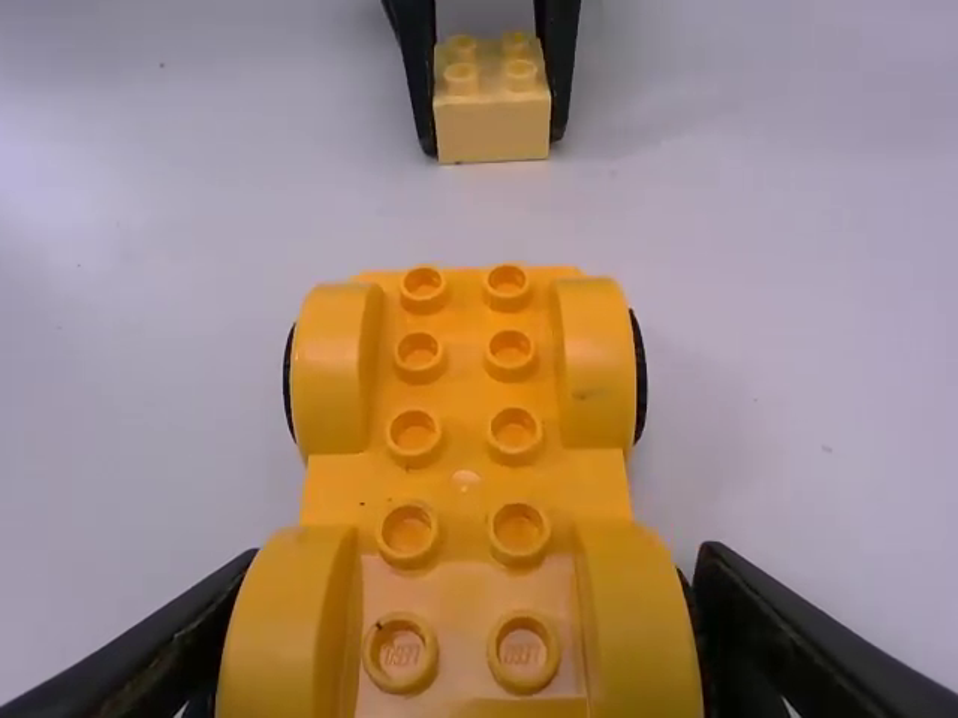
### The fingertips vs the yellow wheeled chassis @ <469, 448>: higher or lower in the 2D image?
In the 2D image, the fingertips appear lower than the yellow wheeled chassis @ <469, 448>.

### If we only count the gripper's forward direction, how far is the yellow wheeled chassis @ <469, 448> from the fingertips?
Only counting the approach direction, the yellow wheeled chassis @ <469, 448> is forward of the fingertip plane by 0.009 meters.

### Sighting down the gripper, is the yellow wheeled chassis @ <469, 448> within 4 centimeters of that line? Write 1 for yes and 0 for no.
1

